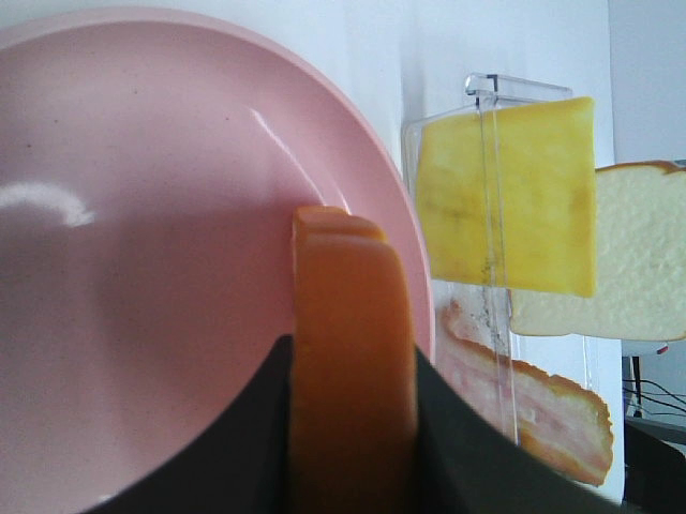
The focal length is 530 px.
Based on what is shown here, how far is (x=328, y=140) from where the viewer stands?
0.653ft

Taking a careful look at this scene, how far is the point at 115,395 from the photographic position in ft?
0.499

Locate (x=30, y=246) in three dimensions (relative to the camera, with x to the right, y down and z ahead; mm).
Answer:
(-77, 3, 133)

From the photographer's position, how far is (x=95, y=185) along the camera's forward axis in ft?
0.479

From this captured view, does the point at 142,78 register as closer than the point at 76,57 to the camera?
No

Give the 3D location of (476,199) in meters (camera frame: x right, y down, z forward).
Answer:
(0.063, -0.016, 0.244)

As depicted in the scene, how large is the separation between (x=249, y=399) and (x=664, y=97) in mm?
610

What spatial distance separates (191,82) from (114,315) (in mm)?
73

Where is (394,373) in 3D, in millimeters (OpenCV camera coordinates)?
(8, 22, 82)

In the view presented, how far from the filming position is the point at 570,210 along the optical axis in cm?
22.0

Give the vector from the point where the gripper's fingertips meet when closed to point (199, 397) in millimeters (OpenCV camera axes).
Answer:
(-46, 22, 51)

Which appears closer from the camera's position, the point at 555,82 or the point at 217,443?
the point at 217,443

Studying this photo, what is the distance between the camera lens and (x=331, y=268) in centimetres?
8.7

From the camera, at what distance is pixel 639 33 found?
0.560 metres

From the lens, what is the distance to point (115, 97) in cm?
14.5

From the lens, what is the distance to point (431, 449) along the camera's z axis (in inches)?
2.95

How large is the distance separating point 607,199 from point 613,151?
0.320 metres

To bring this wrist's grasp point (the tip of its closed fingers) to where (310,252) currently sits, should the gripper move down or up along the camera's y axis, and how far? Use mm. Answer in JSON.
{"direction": "up", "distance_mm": 29}

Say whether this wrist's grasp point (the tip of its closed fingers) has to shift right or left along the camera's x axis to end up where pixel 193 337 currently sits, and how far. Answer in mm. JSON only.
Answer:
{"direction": "left", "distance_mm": 47}

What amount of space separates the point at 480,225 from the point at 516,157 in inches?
1.35

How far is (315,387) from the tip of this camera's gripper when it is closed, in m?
0.043

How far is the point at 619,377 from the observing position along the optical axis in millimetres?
601

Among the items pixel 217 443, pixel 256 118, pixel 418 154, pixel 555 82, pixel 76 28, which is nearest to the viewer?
pixel 217 443

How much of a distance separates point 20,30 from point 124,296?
2.96 inches

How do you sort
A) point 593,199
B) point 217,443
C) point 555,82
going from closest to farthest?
point 217,443 → point 593,199 → point 555,82

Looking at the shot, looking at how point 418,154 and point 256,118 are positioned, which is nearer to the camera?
point 256,118

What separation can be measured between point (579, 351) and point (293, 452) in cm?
48.4
